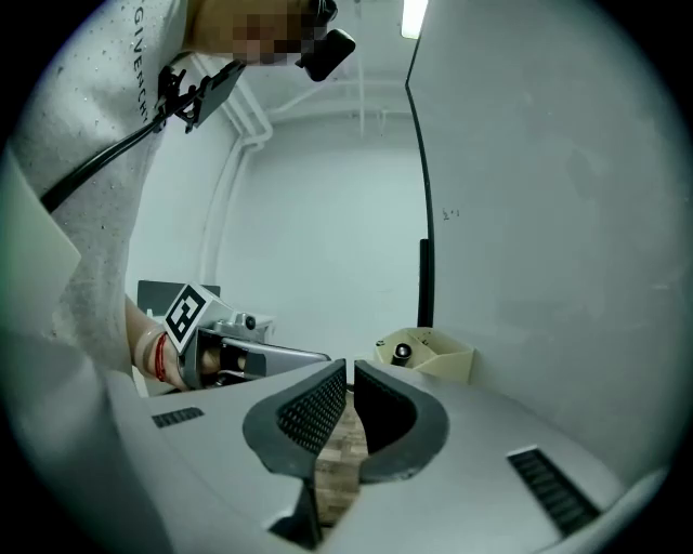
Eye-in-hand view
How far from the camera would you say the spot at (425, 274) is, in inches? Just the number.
12.1
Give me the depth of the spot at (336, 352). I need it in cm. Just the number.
161.6
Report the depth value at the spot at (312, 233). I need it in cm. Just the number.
175.9
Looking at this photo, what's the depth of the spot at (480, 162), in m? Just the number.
0.156
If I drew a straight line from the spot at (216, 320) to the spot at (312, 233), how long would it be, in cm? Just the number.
171.4
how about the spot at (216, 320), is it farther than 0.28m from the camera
no
